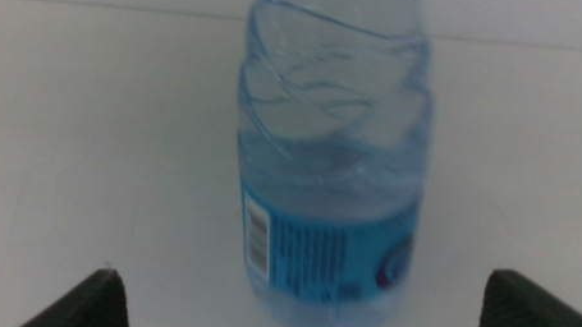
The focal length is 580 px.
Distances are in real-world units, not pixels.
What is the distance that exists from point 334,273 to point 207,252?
3.17 inches

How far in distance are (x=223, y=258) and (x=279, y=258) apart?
0.202 feet

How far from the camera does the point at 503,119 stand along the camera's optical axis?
35.4 centimetres

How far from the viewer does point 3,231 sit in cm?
25.9

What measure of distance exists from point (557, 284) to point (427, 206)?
6.5 centimetres

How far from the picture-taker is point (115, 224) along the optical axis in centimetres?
26.5

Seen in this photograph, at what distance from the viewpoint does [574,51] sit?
43.8 cm

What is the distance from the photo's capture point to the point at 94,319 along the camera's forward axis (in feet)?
0.323

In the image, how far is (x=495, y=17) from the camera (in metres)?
0.429

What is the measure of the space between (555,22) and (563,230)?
21.0 cm

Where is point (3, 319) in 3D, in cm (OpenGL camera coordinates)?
(-11.1, -6.0, -21.9)

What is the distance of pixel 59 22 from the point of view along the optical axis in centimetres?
46.6

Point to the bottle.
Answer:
(334, 148)

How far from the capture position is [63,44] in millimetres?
429

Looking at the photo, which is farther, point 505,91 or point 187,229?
point 505,91

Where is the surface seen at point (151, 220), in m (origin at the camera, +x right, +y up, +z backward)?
(-0.066, -0.027, -0.269)

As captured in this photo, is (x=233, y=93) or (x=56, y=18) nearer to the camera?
(x=233, y=93)

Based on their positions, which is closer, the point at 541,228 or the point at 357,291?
the point at 357,291
